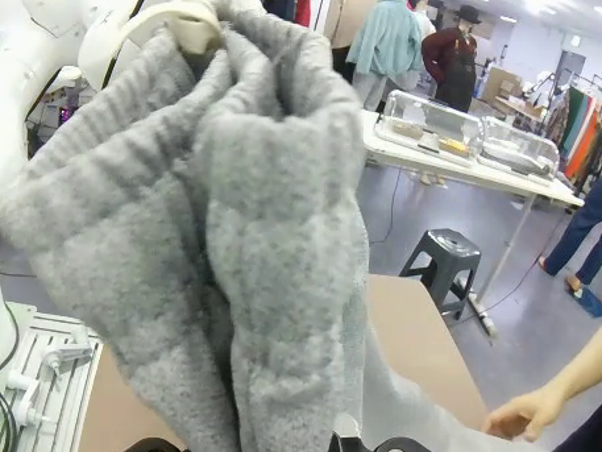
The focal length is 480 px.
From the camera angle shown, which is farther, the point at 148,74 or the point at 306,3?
the point at 306,3

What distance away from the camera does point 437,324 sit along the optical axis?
856 mm

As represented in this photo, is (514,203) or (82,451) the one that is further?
(514,203)

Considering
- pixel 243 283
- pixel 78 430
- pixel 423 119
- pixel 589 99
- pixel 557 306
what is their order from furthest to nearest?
pixel 589 99 → pixel 557 306 → pixel 423 119 → pixel 78 430 → pixel 243 283

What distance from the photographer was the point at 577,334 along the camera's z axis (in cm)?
257.9

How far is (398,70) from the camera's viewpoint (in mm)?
3690

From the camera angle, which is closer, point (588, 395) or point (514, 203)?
point (588, 395)

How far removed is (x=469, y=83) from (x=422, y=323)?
10.319 feet

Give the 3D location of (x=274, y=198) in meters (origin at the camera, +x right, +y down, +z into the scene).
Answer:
(-0.004, -0.004, 0.067)

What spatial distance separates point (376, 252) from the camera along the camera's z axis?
9.079 ft

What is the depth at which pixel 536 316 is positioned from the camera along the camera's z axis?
263.7 centimetres

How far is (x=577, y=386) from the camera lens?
580 millimetres

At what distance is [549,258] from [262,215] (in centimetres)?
356.3

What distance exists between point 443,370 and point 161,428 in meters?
0.463

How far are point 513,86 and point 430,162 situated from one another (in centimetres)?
418.2

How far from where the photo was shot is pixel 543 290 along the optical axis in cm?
296.0

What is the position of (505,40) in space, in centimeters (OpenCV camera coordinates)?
(263.7, -240.4, 546.1)

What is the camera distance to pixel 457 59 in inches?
135.16

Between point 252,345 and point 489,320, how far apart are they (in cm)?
264.2

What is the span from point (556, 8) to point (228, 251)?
6181 mm

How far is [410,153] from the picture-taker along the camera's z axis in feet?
6.009

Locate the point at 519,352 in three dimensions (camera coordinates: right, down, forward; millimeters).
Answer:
(1168, 657, 2295)

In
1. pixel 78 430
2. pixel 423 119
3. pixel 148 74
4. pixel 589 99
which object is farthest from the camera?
pixel 589 99
